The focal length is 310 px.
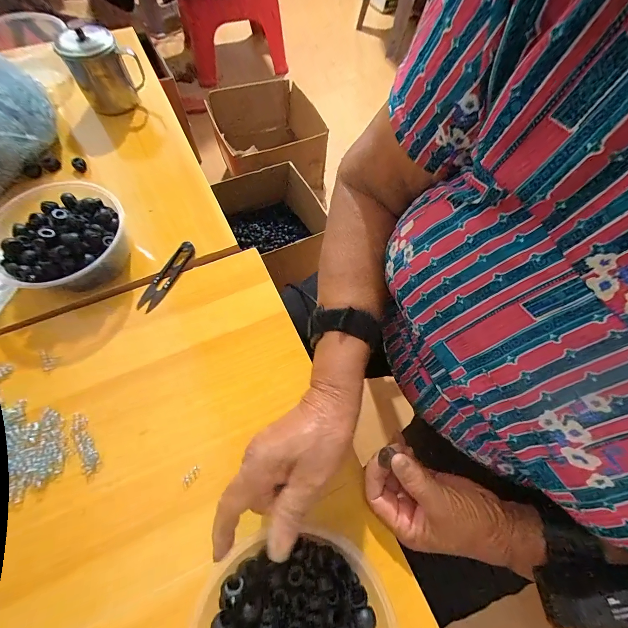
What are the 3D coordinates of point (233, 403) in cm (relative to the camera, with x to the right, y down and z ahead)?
(-8.6, 9.5, 32.9)

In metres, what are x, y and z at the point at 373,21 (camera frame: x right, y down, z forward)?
(0.313, -1.535, 1.619)

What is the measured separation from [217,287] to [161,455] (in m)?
0.19

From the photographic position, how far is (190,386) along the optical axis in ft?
1.09

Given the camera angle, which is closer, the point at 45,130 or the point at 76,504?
the point at 76,504

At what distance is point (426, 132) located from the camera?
0.20 metres

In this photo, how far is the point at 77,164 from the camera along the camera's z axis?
0.44 metres

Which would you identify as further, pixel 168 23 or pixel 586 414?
pixel 168 23

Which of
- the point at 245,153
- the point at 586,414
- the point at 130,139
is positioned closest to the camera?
the point at 586,414

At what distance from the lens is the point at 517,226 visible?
17.5 centimetres

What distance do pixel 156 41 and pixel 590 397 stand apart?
6.201 ft

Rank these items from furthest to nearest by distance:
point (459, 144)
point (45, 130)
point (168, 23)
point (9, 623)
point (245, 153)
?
point (168, 23), point (245, 153), point (45, 130), point (9, 623), point (459, 144)

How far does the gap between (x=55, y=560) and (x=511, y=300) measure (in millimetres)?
414

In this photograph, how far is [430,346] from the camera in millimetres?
244

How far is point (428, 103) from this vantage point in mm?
195

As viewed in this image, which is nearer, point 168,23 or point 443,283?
point 443,283

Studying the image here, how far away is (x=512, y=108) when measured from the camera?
0.485 ft

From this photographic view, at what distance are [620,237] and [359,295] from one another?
6.59 inches

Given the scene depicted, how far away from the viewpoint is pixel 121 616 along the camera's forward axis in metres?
0.25

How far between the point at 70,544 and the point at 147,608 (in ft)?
0.29

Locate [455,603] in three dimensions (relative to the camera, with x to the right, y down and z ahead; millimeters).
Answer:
(136, 277, 296)

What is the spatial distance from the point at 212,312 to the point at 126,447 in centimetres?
16.1

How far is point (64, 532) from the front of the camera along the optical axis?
10.75 inches
